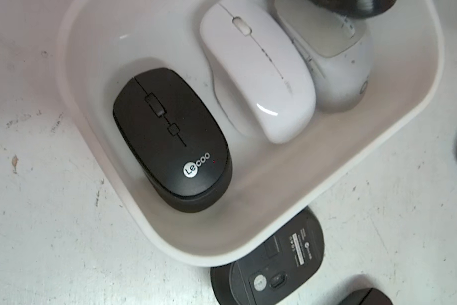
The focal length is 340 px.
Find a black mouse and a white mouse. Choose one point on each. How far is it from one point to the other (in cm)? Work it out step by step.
Black mouse: at (166, 125), depth ~ 21.8 cm
White mouse: at (260, 73), depth ~ 23.3 cm
Gap in the image plane ~ 7.2 cm
Depth gap = 23.3 - 21.8 = 1.5 cm
Total distance = sqrt(gap in the image plane**2 + depth gap**2) = sqrt(7.2**2 + 1.5**2) = 7.4 cm
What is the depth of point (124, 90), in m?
0.22
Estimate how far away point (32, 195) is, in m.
0.22
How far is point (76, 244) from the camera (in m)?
0.23
